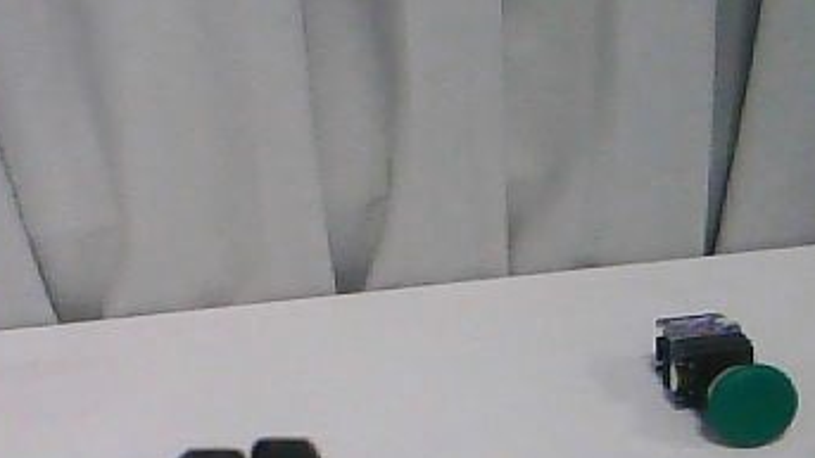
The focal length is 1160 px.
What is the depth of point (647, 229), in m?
0.68
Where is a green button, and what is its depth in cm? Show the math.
Location: (754, 399)
Edges: (752, 366), (752, 444)
Apparent size = 444 − 366 = 78 px
Physical size ≈ 3.4 cm
Distance = focal length × physical size / apparent size = 1160 × 3.4 / 78 = 50.6 cm
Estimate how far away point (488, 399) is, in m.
0.56
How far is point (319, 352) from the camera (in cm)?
62.3
